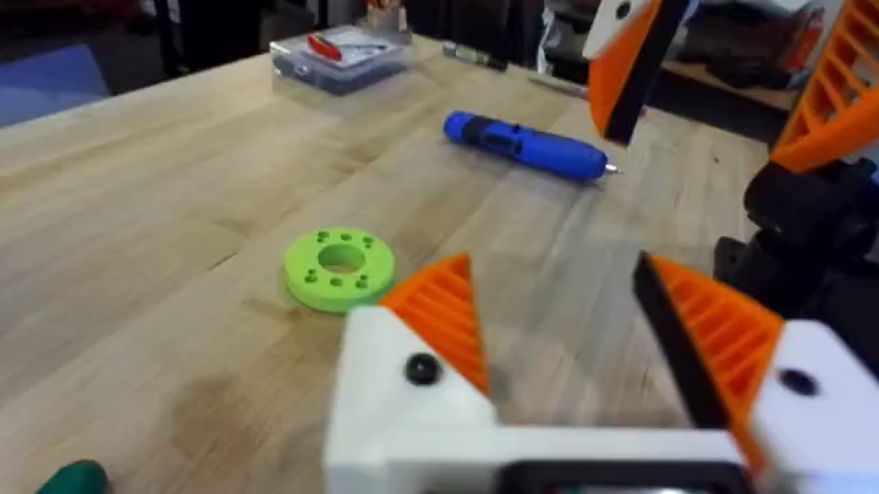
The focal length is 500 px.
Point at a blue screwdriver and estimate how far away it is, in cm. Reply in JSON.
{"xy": [525, 143], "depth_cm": 60.4}
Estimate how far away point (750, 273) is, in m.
0.42
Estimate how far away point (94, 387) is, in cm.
30.4
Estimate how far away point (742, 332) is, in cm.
12.7
